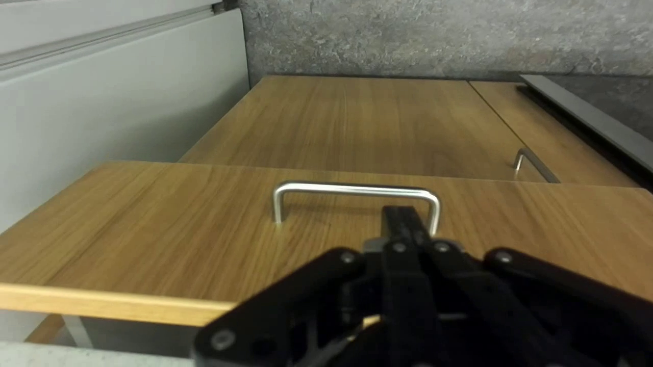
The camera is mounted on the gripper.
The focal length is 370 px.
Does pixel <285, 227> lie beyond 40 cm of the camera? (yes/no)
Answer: No
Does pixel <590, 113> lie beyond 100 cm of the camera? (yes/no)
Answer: No
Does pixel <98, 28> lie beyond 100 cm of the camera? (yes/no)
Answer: No
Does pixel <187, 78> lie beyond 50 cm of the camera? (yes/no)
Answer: Yes
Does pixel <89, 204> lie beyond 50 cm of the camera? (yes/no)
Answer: No
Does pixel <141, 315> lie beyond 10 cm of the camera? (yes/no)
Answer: Yes
